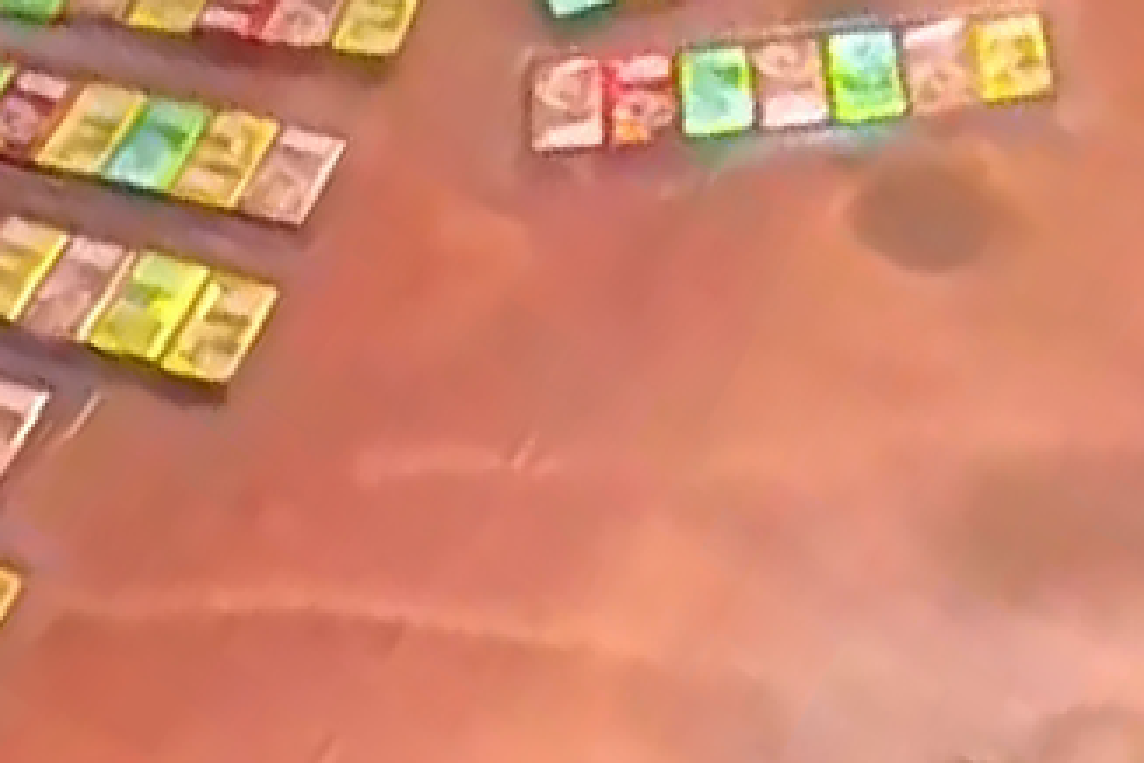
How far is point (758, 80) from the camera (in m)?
0.488
